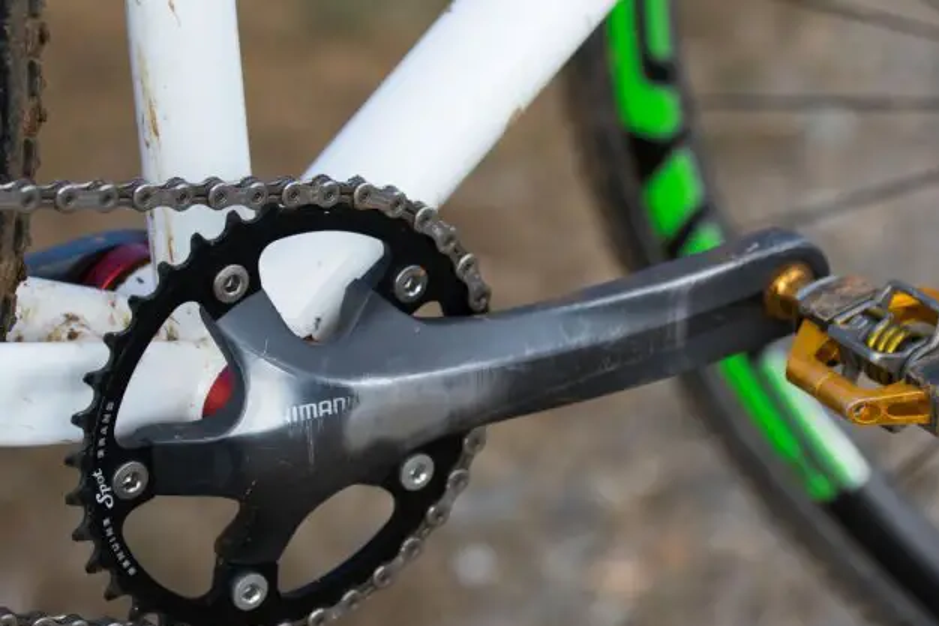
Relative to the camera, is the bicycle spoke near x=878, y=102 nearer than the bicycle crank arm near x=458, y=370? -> No.
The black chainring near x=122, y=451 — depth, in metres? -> 0.700 m.
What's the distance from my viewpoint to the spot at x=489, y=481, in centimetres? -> 117.9 cm.
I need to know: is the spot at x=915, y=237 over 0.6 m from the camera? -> Yes.
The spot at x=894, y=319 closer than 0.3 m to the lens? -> No.
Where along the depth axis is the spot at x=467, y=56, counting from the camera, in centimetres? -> 75.4 cm.
